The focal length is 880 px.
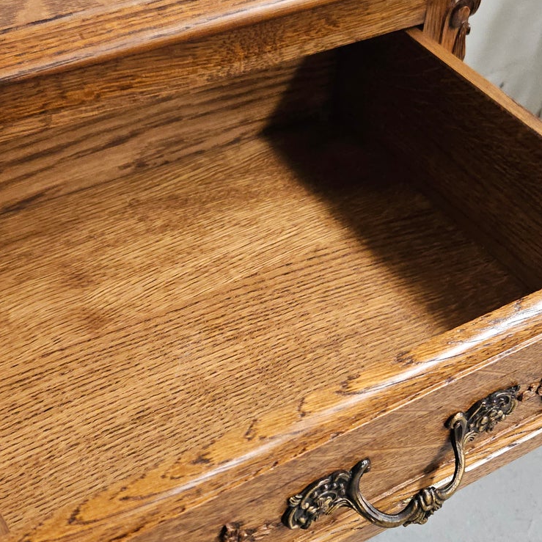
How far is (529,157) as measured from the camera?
0.66 meters

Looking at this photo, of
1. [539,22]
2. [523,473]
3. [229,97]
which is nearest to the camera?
[229,97]

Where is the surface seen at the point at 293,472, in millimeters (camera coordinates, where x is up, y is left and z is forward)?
(-107, -12, 462)

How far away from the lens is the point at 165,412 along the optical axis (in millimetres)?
600

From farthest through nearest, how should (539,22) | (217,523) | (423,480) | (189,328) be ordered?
(539,22) → (189,328) → (423,480) → (217,523)

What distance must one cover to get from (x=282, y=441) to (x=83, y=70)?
271mm

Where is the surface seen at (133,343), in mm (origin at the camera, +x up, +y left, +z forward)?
(-54, 101, 646)

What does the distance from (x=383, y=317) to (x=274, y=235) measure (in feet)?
0.41

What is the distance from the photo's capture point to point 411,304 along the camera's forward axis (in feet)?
2.29

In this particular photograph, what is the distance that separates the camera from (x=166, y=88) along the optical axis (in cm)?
60

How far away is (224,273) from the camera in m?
0.71

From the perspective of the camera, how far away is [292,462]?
453 millimetres

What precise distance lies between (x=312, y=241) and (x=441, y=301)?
4.8 inches

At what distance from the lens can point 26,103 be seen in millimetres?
553

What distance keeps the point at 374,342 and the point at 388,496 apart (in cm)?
14

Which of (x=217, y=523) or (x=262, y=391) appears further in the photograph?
(x=262, y=391)

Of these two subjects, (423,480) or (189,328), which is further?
(189,328)

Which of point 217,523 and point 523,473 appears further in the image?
point 523,473

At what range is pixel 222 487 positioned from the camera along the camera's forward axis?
43 centimetres

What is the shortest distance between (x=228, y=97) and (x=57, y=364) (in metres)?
0.30

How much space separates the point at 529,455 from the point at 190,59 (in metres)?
0.87

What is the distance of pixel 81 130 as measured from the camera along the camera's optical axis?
2.40ft

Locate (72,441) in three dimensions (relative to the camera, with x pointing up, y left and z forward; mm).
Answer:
(-113, 131, 578)
